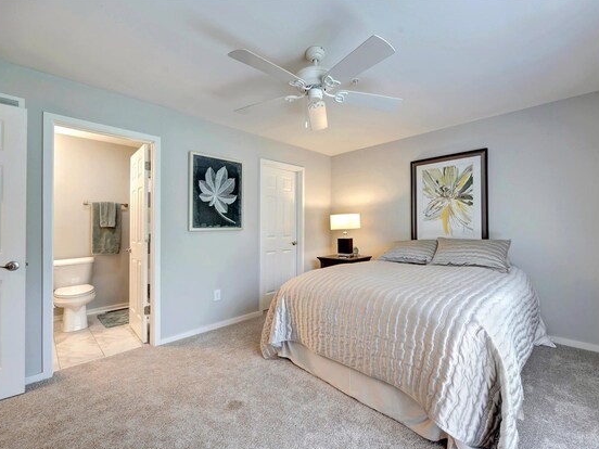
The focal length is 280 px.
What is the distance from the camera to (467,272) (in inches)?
90.1

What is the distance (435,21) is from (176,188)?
102 inches

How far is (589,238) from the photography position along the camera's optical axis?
2.41 metres

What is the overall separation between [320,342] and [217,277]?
170 centimetres

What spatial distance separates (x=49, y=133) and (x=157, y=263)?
1314 millimetres

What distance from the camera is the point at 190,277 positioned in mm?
3055

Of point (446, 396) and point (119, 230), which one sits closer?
point (446, 396)

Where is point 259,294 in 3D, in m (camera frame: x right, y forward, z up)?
(-0.51, 3.71, -0.92)

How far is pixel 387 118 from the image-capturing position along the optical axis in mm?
3041

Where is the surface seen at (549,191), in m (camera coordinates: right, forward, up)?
(2.45, 2.63, 0.32)

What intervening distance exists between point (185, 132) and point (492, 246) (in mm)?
3311

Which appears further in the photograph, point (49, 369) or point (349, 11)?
point (49, 369)

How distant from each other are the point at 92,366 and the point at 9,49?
2.39 meters

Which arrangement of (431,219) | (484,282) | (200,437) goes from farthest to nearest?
1. (431,219)
2. (484,282)
3. (200,437)

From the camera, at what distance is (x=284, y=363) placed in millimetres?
2333

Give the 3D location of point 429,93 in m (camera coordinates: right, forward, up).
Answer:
(1.17, 2.48, 1.17)

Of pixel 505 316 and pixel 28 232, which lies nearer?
pixel 505 316

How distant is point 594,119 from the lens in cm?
240

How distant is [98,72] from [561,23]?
3151 millimetres

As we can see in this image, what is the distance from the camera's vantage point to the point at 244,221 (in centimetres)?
354

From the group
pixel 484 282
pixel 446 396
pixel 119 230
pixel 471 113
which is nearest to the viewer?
pixel 446 396

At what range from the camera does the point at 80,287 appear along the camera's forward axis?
134 inches

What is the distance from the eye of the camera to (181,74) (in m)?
2.25
